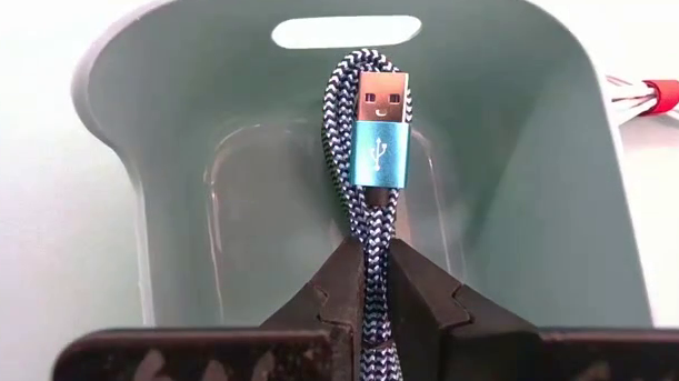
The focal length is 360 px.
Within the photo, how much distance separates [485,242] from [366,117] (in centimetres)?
9.8

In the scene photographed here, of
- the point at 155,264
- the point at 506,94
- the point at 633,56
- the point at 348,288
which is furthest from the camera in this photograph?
the point at 633,56

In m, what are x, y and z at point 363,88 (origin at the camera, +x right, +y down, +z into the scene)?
(0.007, -0.029, 0.102)

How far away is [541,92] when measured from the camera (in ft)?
0.415

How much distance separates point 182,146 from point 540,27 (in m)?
0.130

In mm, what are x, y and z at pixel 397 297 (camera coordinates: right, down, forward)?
(13, 24, 82)

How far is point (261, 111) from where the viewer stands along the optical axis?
6.16 inches

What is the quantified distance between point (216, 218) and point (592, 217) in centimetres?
14.2

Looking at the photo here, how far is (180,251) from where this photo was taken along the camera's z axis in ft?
0.431

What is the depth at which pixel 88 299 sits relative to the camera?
144mm

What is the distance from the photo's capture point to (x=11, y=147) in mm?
145

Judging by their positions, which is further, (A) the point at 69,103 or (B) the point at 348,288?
(A) the point at 69,103

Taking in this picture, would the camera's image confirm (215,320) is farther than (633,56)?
No

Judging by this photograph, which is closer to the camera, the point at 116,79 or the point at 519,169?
the point at 116,79

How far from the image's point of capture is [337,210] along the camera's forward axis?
0.543ft

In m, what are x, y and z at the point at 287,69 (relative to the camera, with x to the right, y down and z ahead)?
(-0.019, -0.043, 0.129)

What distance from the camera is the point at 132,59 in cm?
8.9

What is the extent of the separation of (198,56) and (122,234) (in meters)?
0.087

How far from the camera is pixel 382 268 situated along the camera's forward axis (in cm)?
9.5

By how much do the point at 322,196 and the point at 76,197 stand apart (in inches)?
4.02

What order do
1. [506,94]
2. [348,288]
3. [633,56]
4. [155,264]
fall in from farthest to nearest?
[633,56], [506,94], [155,264], [348,288]

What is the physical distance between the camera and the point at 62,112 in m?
0.150

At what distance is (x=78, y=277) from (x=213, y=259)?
0.174 ft
